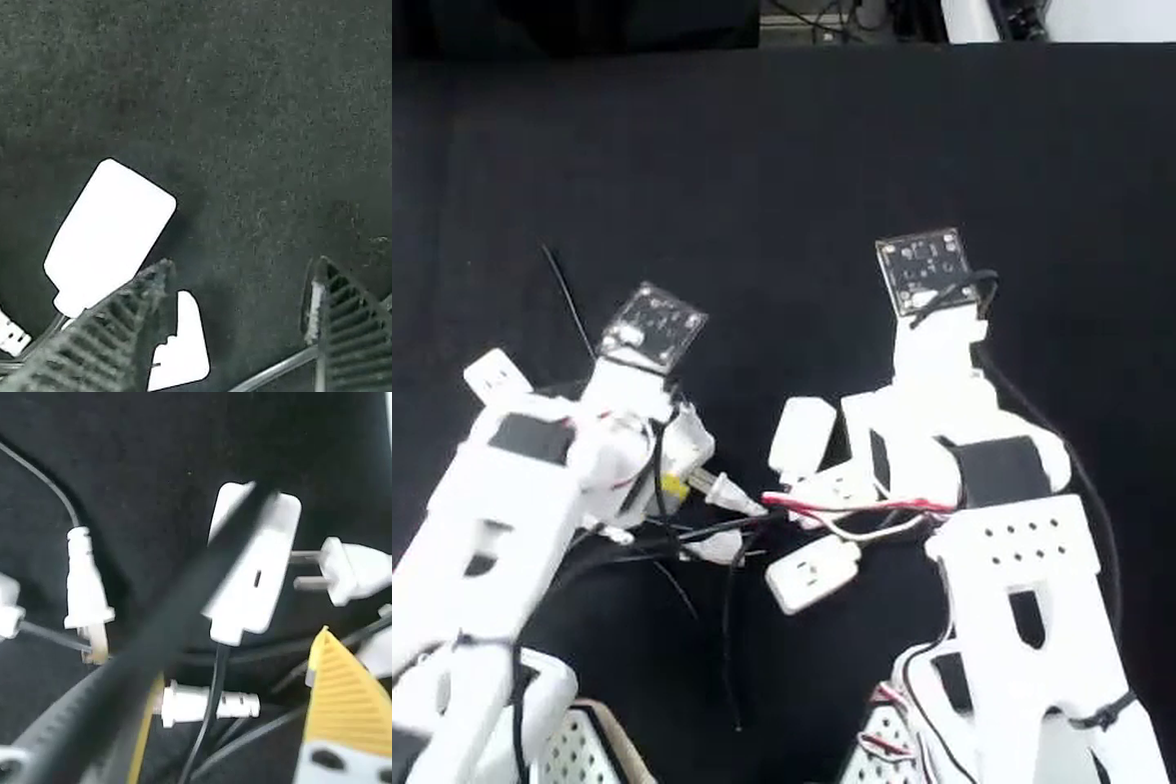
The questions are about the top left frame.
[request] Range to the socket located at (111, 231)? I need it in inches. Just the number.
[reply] 7.4
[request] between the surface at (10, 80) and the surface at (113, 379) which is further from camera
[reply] surface at (10, 80)
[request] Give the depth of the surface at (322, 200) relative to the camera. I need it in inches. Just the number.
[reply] 8.0
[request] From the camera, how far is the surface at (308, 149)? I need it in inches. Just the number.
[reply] 8.1
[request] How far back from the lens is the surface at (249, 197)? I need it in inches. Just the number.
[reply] 8.1
